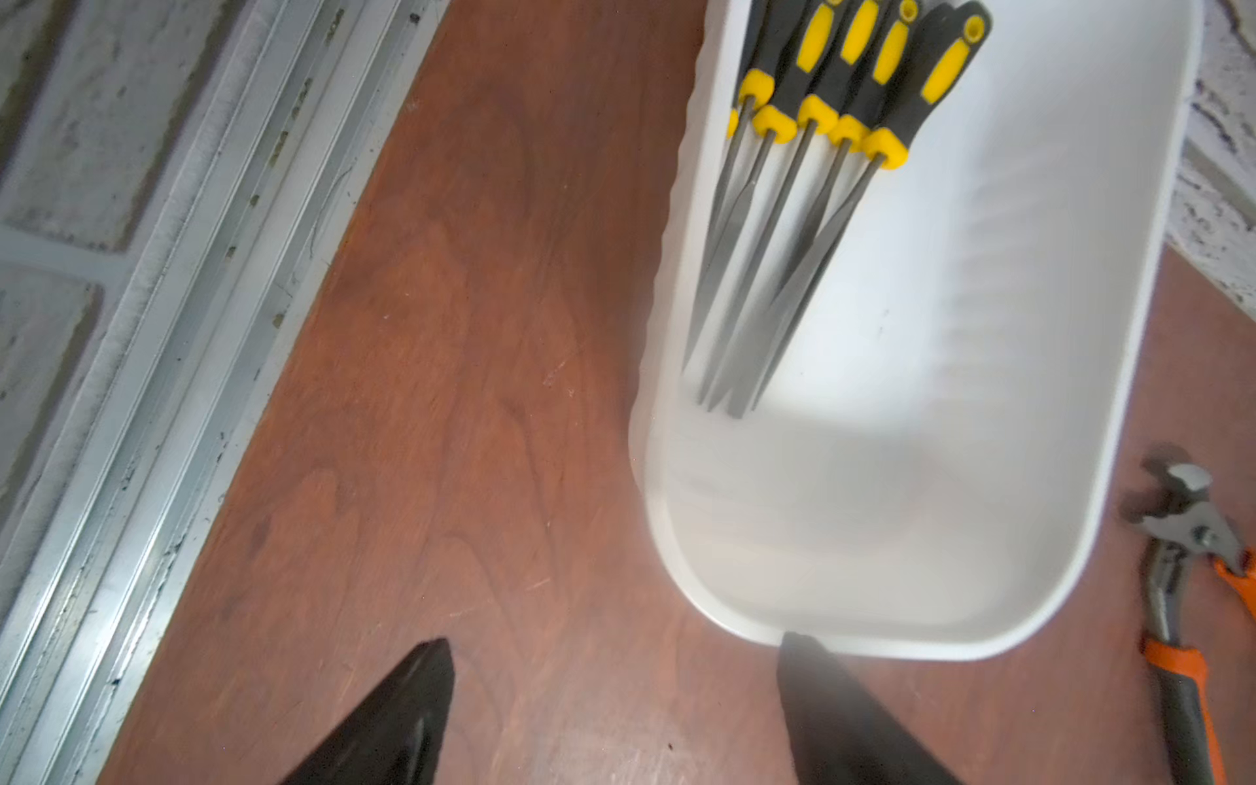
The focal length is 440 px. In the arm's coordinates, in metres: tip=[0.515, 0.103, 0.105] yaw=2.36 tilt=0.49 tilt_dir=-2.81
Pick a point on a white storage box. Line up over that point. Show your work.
White storage box: pixel (883, 516)
Spot straight below the gripper: (573, 518)
Gap right in the picture ≈ 0.148 m
Gap up in the picture ≈ -0.010 m
Picture right, in the arm's axes = (cos(yaw), sin(yaw)) = (cos(2.36), sin(2.36)) = (-0.710, 0.704)
Picture up, in the arm's axes = (-sin(yaw), cos(yaw)) = (-0.704, -0.710)
Move = gap right · picture right + gap up · picture up = 0.148 · (-0.710, 0.704) + (-0.010) · (-0.704, -0.710) = (-0.098, 0.111) m
New position = tip + move = (0.515, 0.103) + (-0.098, 0.111) = (0.417, 0.214) m
Distance to move = √((-0.098)² + 0.111²) = 0.148 m
Lined up before moving (within 0.02 m)? 0.148 ≥ 0.02, so no
